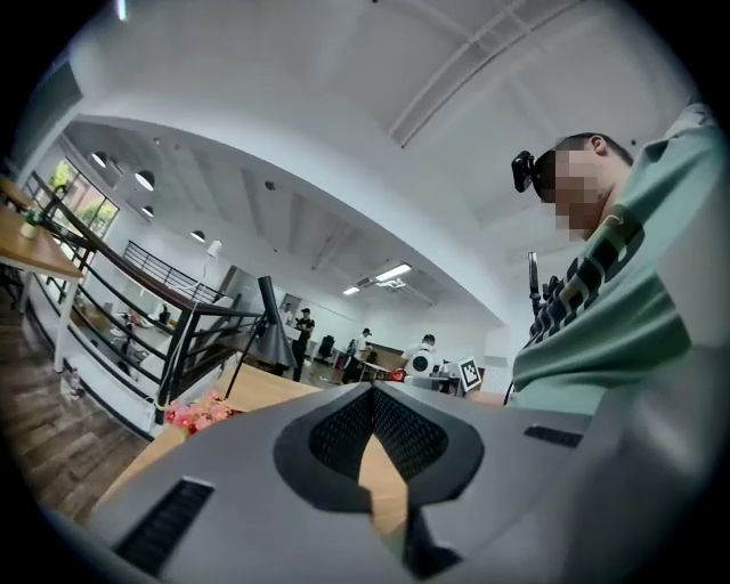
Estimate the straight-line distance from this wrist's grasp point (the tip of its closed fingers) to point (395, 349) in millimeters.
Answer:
5108

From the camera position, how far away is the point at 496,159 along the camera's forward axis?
55.94 inches

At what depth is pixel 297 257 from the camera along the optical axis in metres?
6.456

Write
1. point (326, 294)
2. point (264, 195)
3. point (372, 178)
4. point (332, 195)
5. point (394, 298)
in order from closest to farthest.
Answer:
point (332, 195) → point (372, 178) → point (264, 195) → point (394, 298) → point (326, 294)

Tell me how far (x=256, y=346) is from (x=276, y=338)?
5.396ft

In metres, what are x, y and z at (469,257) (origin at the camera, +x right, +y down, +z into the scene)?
(1.283, -0.468, 1.983)

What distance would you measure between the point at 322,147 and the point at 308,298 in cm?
579.6

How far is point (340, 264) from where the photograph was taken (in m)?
5.584

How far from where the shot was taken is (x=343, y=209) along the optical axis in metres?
1.363

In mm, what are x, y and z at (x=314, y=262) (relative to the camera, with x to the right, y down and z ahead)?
(-2036, -1174, 6277)

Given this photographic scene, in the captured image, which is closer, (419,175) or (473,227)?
(419,175)

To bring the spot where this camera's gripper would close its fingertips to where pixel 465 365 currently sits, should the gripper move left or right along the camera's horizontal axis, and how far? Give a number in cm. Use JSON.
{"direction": "right", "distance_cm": 21.3}

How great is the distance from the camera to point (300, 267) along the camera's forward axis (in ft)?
21.579

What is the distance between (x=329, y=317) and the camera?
665.5 centimetres

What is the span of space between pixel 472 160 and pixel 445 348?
3406mm

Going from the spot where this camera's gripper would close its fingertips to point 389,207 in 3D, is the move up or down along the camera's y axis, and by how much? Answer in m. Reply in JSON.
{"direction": "up", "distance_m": 0.870}

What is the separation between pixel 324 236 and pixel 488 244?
12.567 ft

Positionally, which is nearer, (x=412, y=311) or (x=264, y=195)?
(x=264, y=195)

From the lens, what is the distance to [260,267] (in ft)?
19.555

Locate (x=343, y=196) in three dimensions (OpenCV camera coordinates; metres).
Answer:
(-0.200, -0.799, 1.296)

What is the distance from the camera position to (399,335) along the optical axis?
16.231 feet

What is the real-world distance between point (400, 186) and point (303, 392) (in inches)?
80.27

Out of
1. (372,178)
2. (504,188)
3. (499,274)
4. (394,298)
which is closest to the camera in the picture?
(372,178)

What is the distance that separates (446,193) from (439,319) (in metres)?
2.863

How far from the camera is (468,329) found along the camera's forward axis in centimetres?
319.8

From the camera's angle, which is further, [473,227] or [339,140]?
[473,227]

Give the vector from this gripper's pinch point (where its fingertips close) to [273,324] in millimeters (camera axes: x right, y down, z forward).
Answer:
(-323, 48, 415)
